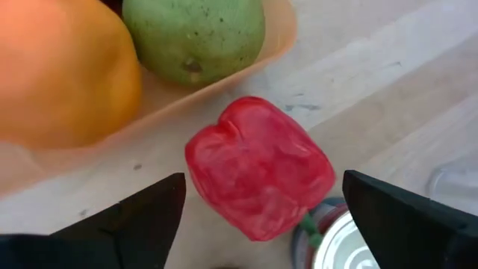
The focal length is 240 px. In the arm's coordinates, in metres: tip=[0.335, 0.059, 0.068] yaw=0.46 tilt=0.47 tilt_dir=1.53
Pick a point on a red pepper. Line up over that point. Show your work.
Red pepper: at (257, 166)
Going straight down, the gripper lands at: (258, 177)
Gap right in the image ≈ 0.000 m
Gap up in the image ≈ 0.006 m
Image right, in the arm's axes = (cos(yaw), sin(yaw)) = (cos(0.46), sin(0.46)) = (0.896, 0.444)
Image up, in the arm's axes = (-sin(yaw), cos(yaw)) = (-0.444, 0.896)
Move = gap right · image right + gap up · image up = 0.000 · (0.896, 0.444) + 0.006 · (-0.444, 0.896) = (-0.003, 0.005) m
Goal = tip + move = (0.335, 0.059) + (-0.003, 0.005) = (0.332, 0.064) m
Distance to move = √((-0.003)² + 0.005²) = 0.006 m
Lined up already (within 0.02 m)? 0.006 < 0.02, so yes
